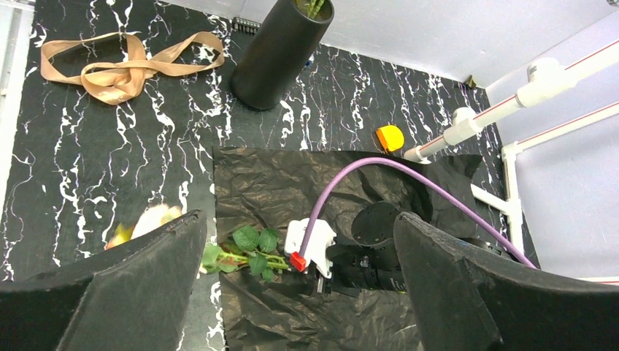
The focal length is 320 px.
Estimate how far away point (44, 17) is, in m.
0.457
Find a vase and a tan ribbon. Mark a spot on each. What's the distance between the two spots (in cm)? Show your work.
Vase: pixel (289, 36), depth ~ 42.5 cm
Tan ribbon: pixel (114, 84), depth ~ 45.8 cm
Offset in the image plane ~ 26.3 cm
Depth offset = 45.8 - 42.5 = 3.3 cm
Distance = sqrt(offset in the image plane**2 + depth offset**2) = sqrt(26.3**2 + 3.3**2) = 26.5 cm
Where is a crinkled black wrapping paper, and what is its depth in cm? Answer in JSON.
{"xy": [280, 317], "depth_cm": 47.9}
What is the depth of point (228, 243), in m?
0.478
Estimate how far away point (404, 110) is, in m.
0.771
